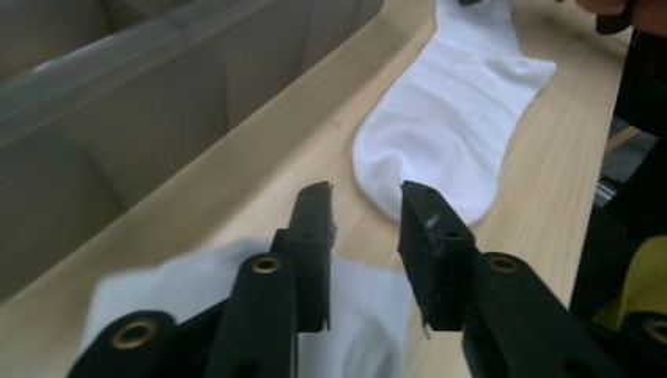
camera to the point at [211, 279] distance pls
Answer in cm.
12 cm.
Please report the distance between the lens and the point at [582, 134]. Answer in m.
Looks like 0.24 m.
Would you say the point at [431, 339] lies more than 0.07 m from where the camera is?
Yes
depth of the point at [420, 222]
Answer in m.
The point at [420, 222] sits about 0.09 m away.
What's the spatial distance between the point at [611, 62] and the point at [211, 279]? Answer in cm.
Looks like 38 cm.
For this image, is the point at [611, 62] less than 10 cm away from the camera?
No
